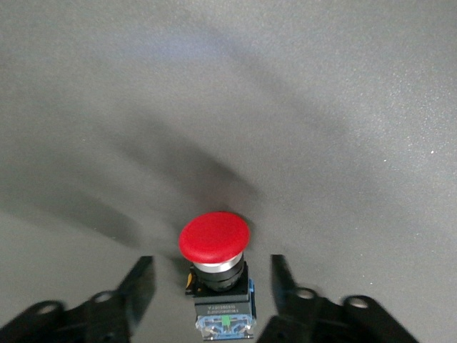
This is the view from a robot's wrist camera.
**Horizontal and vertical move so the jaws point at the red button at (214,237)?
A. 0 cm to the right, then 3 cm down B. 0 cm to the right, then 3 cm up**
B.

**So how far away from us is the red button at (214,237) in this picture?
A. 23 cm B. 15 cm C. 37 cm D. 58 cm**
B.

